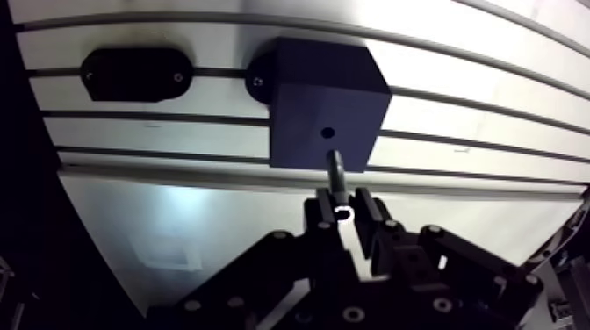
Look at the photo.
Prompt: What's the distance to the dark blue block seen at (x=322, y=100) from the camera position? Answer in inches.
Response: 8.3 inches

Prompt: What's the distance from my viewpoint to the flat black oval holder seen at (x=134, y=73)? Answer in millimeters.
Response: 250 millimeters

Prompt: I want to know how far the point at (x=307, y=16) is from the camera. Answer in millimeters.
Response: 236 millimeters

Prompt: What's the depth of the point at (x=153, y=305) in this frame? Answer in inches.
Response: 23.9 inches

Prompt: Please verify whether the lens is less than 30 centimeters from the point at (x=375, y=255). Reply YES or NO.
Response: YES

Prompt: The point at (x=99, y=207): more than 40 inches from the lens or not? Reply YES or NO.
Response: NO

